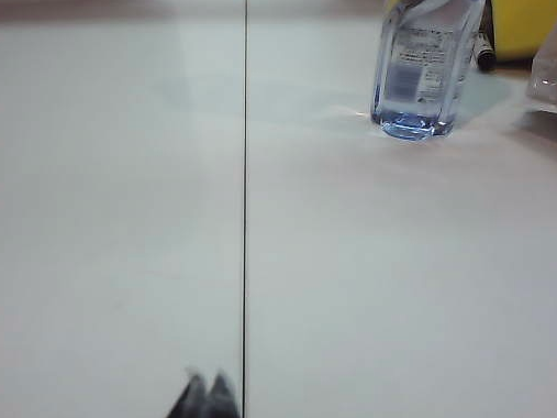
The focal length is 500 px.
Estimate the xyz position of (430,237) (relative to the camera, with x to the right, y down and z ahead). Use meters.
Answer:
(0.088, 0.016, 0.297)

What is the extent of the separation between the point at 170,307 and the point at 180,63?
300mm

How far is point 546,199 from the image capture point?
32.5 cm

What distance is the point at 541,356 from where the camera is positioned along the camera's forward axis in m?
0.237

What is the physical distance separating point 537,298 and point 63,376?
0.766ft

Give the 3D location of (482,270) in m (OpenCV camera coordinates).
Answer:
(0.110, 0.033, 0.278)

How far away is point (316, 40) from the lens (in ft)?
1.725

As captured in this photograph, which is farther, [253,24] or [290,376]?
[253,24]

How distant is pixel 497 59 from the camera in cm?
47.8

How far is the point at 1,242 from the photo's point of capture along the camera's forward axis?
0.288 metres

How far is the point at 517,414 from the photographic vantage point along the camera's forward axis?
21.6cm

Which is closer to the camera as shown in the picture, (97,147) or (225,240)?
(225,240)

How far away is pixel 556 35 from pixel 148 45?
369 millimetres

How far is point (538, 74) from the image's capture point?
373mm

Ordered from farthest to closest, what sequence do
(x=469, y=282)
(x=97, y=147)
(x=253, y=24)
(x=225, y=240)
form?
(x=253, y=24), (x=97, y=147), (x=225, y=240), (x=469, y=282)

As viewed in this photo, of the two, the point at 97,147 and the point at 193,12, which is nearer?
the point at 97,147

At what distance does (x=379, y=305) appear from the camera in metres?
0.258

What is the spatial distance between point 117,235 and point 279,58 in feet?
0.894

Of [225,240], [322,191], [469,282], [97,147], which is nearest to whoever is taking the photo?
[469,282]

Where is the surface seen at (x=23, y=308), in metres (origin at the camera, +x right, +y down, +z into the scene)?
(-0.130, 0.051, 0.252)

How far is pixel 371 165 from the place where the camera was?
1.154 feet

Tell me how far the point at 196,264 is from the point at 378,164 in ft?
0.496

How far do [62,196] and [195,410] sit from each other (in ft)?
0.583
